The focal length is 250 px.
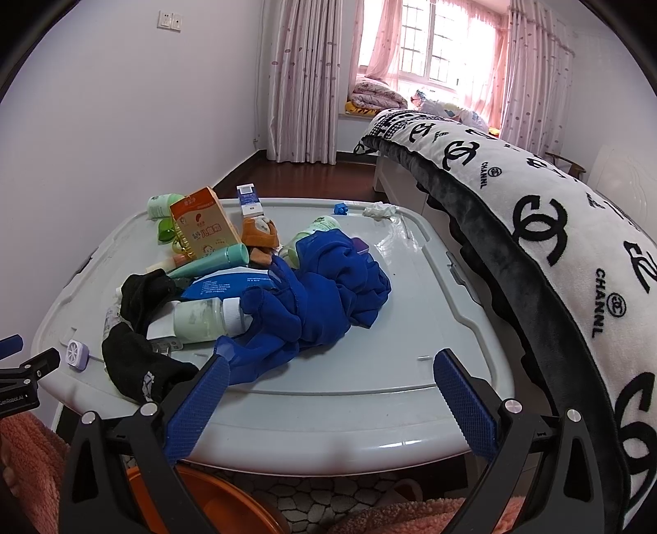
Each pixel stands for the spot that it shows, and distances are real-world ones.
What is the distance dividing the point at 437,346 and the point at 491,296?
0.169 m

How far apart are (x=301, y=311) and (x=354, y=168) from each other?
2012 millimetres

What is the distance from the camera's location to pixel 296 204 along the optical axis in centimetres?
46.4

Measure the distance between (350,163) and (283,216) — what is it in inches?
73.58

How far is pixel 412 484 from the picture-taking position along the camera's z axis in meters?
0.372

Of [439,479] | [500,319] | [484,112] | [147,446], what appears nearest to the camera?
[147,446]

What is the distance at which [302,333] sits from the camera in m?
0.204

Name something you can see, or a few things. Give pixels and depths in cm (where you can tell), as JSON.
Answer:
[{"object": "black-and-white blanket", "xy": [554, 230]}, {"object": "blue cloth", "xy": [320, 287], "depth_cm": 21.9}, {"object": "white plastic bin lid", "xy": [410, 329], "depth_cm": 26.5}, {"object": "crumpled tissue", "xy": [380, 210], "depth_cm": 43.5}, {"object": "orange basin", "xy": [213, 505]}]

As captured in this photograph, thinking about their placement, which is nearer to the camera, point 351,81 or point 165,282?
point 165,282

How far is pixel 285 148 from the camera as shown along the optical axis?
1837 millimetres

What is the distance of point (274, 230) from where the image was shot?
32.9cm

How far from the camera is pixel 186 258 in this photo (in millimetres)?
321

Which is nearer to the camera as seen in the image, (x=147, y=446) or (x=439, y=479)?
(x=147, y=446)

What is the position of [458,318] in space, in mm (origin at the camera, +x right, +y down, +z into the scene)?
(154, 41, 276)

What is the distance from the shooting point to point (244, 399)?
0.635 feet

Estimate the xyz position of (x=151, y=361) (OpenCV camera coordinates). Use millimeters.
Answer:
(-140, 59, 153)

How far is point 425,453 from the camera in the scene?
161mm

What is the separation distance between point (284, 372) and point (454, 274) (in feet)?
0.862
